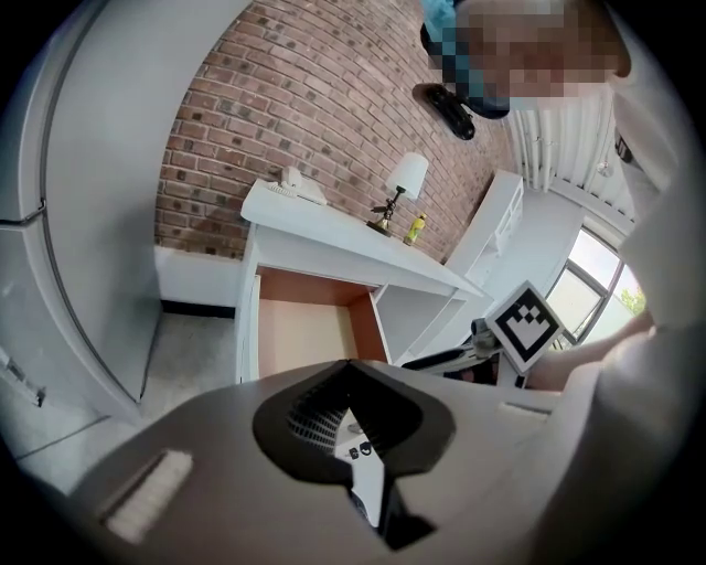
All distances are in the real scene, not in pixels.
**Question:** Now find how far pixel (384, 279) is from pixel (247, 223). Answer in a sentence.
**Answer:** I get 0.651 meters.

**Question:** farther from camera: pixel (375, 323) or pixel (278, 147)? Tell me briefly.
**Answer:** Pixel (278, 147).

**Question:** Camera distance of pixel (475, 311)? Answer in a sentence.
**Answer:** Its depth is about 1.405 meters.

